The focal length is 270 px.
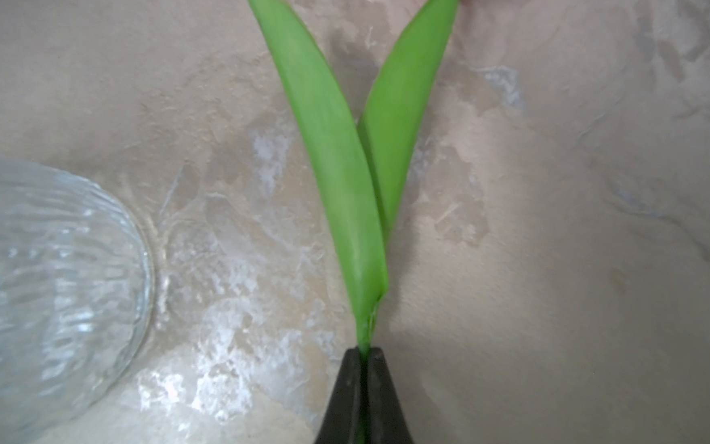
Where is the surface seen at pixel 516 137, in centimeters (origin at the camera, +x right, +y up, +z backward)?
(6.8, 3.3, -11.1)

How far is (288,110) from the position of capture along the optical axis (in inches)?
4.32

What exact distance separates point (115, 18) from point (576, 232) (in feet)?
0.67

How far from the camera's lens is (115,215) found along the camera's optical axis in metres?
0.10

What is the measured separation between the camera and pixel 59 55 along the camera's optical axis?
0.11 m

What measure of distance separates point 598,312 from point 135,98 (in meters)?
0.20

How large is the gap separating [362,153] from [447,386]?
8.5cm

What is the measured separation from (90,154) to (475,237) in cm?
15.1

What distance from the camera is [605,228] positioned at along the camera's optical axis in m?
0.11

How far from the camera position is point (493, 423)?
0.331 ft

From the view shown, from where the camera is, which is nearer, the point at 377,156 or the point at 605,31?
the point at 377,156

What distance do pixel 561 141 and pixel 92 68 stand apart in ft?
0.63

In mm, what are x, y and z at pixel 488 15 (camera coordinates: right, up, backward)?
(59, 85, -116)

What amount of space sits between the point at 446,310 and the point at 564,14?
133 mm

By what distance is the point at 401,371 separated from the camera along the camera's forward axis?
0.10 meters

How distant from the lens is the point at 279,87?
0.362 feet

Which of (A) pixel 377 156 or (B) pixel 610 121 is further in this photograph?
(B) pixel 610 121

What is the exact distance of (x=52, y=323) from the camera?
10.0cm

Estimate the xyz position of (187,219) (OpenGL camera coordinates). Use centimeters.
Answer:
(-6.3, 0.1, -10.5)

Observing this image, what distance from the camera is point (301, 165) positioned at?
108 millimetres
